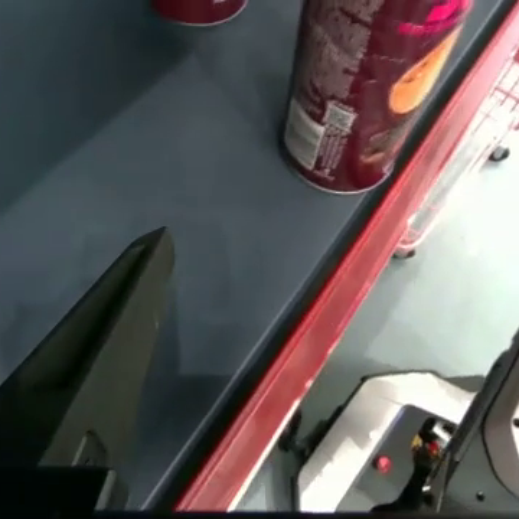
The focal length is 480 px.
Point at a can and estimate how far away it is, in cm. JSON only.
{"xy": [376, 43], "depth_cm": 17.6}
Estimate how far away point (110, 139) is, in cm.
25.0
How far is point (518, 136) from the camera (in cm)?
162.3
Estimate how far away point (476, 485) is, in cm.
35.6
